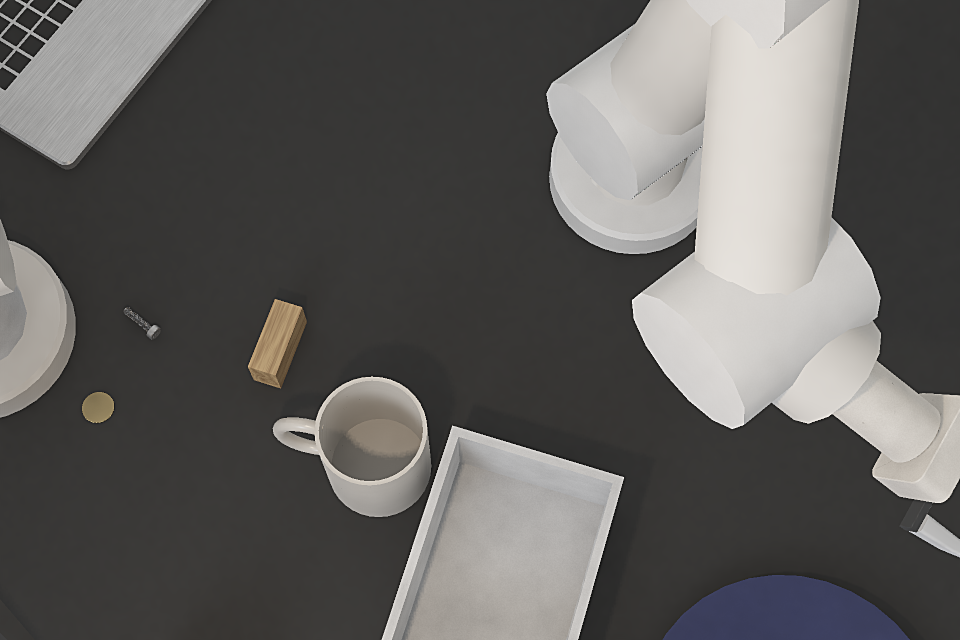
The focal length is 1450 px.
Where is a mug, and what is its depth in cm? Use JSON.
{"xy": [368, 445], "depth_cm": 112.3}
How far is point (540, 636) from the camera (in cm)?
107.3
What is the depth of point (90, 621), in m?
1.080
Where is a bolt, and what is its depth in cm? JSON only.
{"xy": [143, 323], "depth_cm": 115.3}
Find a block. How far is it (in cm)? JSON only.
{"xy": [277, 343], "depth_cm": 112.1}
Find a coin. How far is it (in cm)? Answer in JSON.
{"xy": [98, 407], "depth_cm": 113.5}
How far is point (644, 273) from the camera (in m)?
1.177
